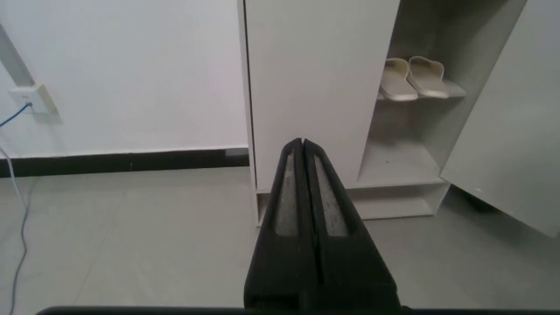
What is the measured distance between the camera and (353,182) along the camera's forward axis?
0.667 meters

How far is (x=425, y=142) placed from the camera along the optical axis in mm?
779

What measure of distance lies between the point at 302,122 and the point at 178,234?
445 mm

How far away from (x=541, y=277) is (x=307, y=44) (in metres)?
0.767

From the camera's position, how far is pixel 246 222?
30.14 inches

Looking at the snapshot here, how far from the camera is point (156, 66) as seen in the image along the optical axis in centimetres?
71.3

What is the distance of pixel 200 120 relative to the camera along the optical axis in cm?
82.1

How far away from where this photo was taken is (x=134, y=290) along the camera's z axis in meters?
0.634

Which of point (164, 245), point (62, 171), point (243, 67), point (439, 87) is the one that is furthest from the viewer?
point (62, 171)

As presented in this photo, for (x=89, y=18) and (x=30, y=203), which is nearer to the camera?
(x=89, y=18)

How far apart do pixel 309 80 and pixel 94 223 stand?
681mm

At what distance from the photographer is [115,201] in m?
0.815

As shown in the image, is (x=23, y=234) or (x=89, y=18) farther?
(x=23, y=234)

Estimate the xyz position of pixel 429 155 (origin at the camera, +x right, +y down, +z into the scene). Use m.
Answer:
(0.398, -0.015, 0.761)

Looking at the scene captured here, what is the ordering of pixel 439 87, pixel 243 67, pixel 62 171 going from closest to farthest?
pixel 243 67
pixel 439 87
pixel 62 171

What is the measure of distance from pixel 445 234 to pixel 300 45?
0.622 metres

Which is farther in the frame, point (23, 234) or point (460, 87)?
point (23, 234)

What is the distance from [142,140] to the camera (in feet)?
2.772

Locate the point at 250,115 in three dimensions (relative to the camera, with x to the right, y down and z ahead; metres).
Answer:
(-0.049, -0.081, 0.510)

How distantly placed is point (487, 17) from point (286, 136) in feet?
1.460

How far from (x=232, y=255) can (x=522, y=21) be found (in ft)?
2.343

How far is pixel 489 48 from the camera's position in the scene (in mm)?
542

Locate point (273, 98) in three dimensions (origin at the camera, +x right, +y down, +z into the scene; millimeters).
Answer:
(-9, -107, 496)
